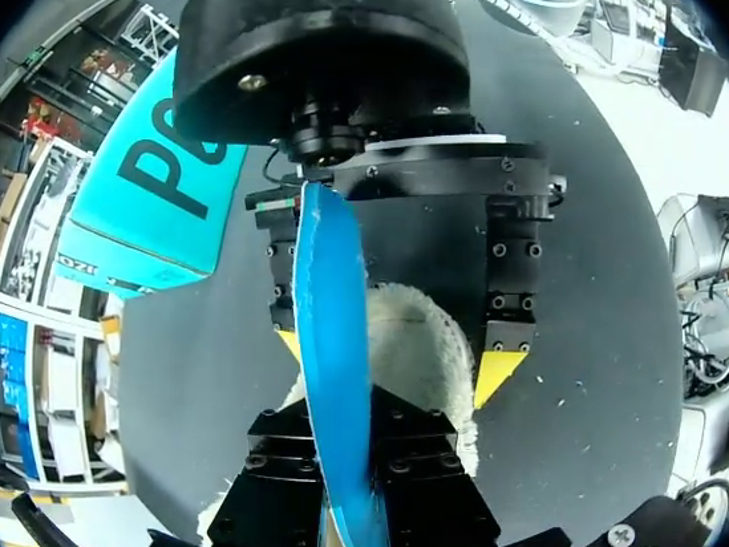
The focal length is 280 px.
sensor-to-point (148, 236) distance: 17.7 cm
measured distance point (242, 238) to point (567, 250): 25.6 cm
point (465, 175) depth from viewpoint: 8.3 cm
